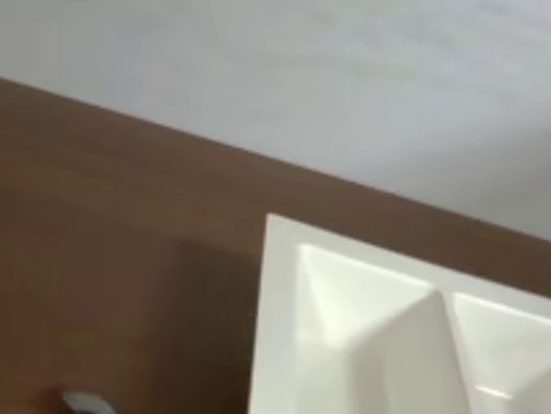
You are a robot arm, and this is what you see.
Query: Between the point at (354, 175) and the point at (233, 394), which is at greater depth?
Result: point at (354, 175)
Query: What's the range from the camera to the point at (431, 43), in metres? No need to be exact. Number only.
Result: 0.60
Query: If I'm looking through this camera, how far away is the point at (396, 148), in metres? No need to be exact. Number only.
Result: 0.63
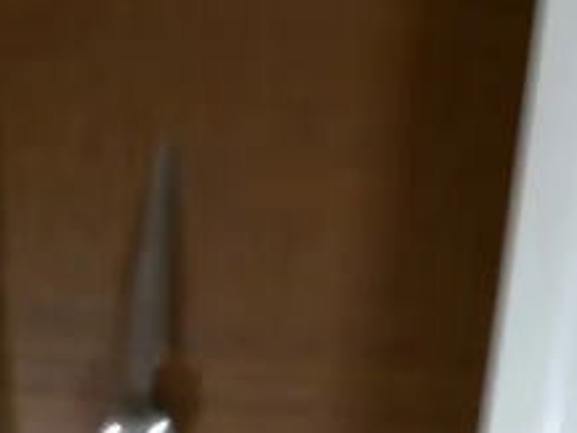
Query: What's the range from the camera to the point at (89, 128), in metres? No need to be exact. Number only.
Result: 0.31
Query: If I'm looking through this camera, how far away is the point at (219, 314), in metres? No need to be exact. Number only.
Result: 0.31
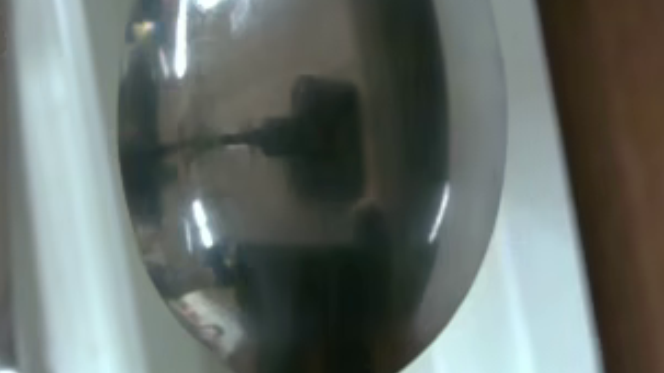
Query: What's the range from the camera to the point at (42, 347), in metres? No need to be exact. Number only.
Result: 0.21
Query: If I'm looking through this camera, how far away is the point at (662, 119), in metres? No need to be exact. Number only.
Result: 0.26
